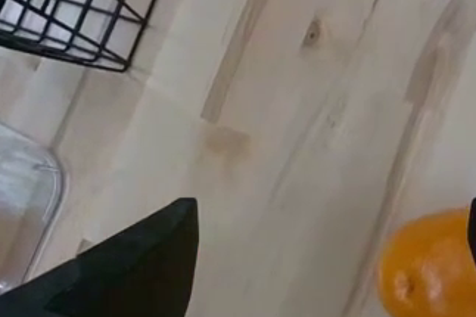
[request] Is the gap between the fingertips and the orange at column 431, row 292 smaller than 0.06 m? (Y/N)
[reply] N
